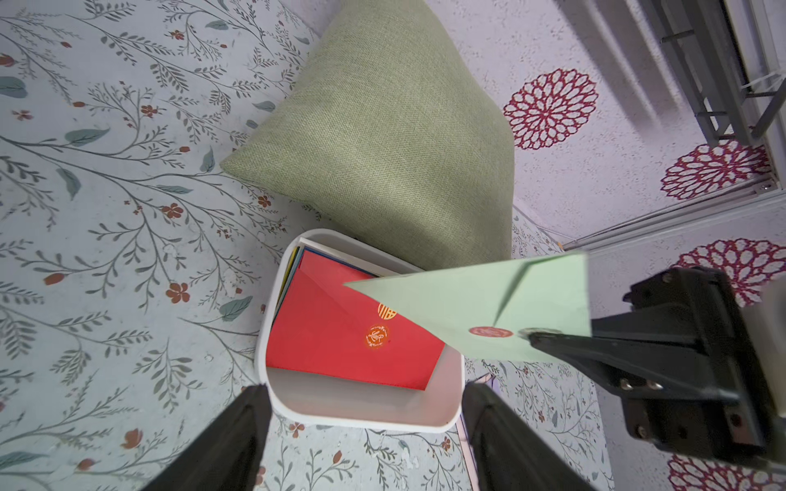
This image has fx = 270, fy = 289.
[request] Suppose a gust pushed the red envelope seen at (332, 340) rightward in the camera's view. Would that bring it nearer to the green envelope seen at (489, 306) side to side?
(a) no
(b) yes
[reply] b
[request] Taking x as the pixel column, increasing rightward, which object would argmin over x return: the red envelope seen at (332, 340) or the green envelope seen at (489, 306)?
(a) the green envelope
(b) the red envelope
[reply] b
